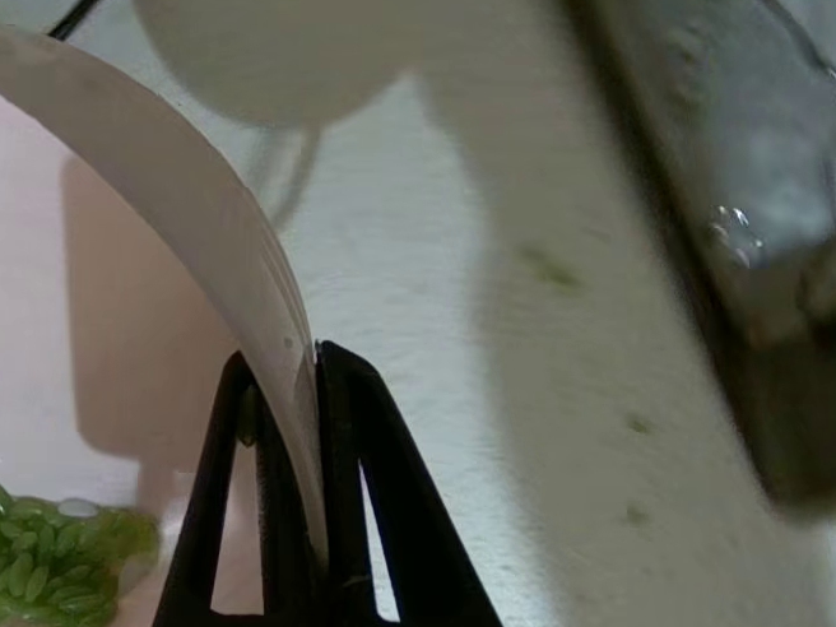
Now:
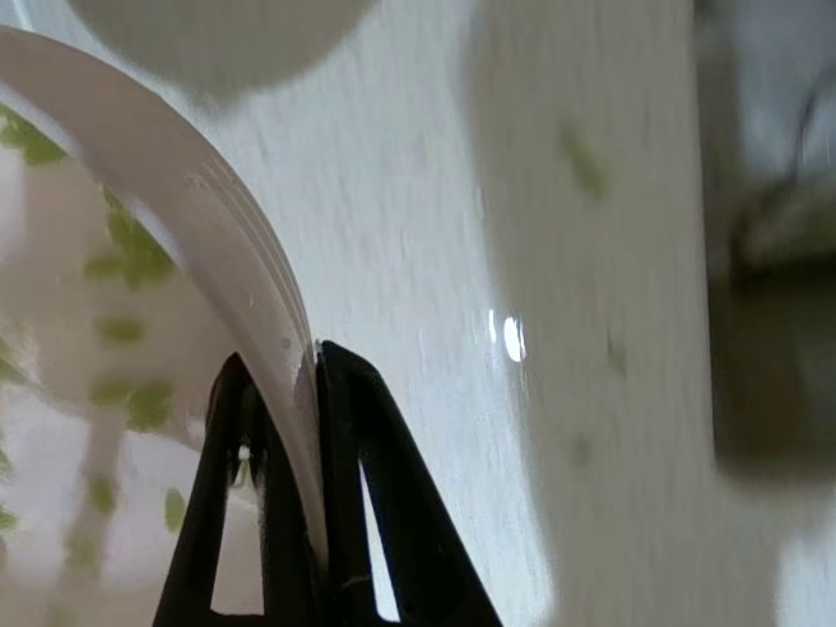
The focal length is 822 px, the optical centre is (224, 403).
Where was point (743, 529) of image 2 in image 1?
[830, 584]
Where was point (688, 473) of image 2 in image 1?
[754, 536]
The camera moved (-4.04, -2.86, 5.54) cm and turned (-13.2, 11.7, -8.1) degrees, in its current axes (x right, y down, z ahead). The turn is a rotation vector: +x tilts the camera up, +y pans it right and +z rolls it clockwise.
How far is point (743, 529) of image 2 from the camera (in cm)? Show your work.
Match in image 1: (830, 584)
Lens distortion: too large to triangulate
Depth ≈ 31.2 cm
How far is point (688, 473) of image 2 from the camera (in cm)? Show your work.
Match in image 1: (754, 536)
Lens distortion: small
Without the rotation = (754, 536) rotated by (13.2, -11.7, 8.1) degrees = (526, 396)
Parallax in x = 526 - 688 = -162 px
Pixels from centre = 526 - 224 = 302 px
Depth = (focal length × move right - pixels from centre × move ahead) / parallax = (822 × (-4.04) - 302 × 5.54) / (-162) = (-3320.88 - 1673.08) / (-162) = -4993.96 / (-162) = 30.8 cm
